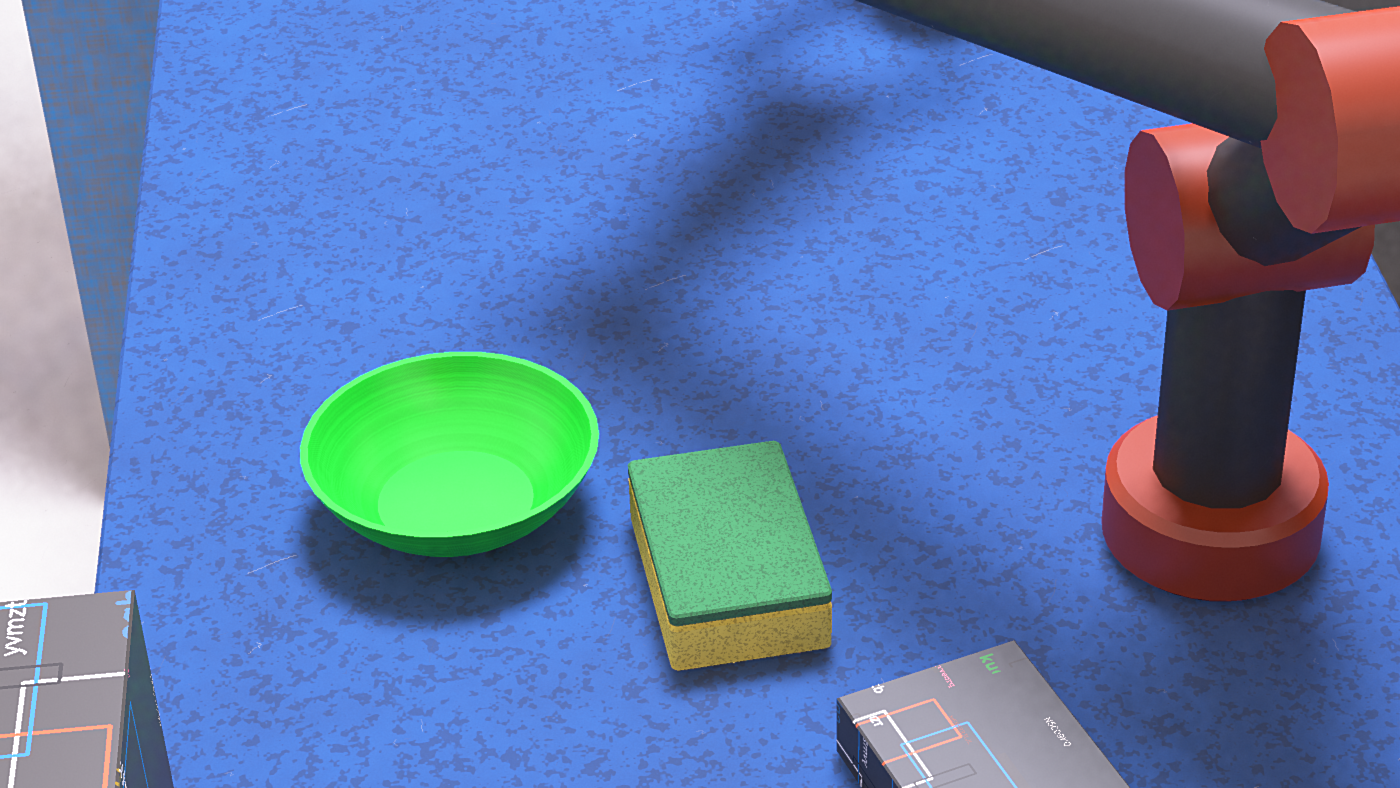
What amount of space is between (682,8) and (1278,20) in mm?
615

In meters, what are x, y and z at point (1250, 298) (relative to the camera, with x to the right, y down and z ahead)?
(0.199, -0.035, 1.009)

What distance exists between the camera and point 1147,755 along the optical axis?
3.326 ft

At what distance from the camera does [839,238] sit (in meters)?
1.284

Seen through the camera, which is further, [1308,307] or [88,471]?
[88,471]

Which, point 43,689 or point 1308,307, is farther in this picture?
point 1308,307

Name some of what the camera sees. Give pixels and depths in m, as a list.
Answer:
- sponge (729,555): 1.063 m

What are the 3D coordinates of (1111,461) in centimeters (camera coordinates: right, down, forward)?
(16.2, 2.7, 109.7)

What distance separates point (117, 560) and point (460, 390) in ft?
0.516

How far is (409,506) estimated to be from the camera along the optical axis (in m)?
1.131

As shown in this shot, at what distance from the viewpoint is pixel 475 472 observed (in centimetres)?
114.8

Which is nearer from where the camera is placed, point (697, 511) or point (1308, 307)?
point (697, 511)

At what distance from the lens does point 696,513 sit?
1.083m

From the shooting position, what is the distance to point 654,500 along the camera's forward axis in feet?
3.578

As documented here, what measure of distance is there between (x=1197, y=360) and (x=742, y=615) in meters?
0.194

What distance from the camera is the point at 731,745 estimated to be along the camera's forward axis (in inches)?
40.29

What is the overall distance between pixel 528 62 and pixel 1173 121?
32.6 centimetres

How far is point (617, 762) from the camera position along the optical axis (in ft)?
3.340
